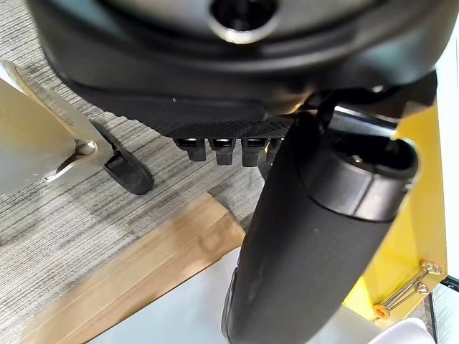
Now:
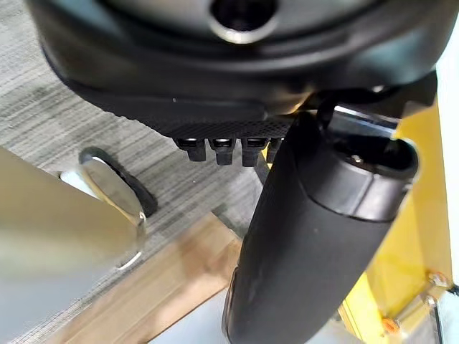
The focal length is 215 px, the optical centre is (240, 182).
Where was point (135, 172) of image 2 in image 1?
[132, 148]
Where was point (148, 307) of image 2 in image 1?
[141, 275]
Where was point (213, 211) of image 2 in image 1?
[209, 191]
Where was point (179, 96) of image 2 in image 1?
on the gripper
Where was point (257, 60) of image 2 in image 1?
on the gripper
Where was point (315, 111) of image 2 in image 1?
on the gripper
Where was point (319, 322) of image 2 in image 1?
on the gripper
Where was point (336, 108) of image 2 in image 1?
on the gripper
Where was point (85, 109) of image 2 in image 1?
hidden
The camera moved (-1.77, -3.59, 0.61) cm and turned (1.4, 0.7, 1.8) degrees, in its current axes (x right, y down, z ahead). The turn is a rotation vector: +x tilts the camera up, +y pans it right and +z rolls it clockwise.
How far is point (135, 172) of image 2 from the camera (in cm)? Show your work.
Same point in image 1: (132, 148)
Lens distortion: small
Corrected for the turn = (132, 148) rotated by (-1.4, -0.7, -1.8) degrees = (128, 157)
Shift in y = 157 - 172 = -15 px
Pixels from centre = 157 - 182 = -25 px
Depth = (focal length * move down - pixels from centre * move ahead) / shift = (215 * (-3.59) - (-25) * 0.61) / (-15) = (-771.85 - (-15.25)) / (-15) = -756.6 / (-15) = 50.4 cm
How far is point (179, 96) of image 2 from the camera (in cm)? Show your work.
Same point in image 1: it moves with the camera, so can't triangulate
Depth ≈ 5.5 cm
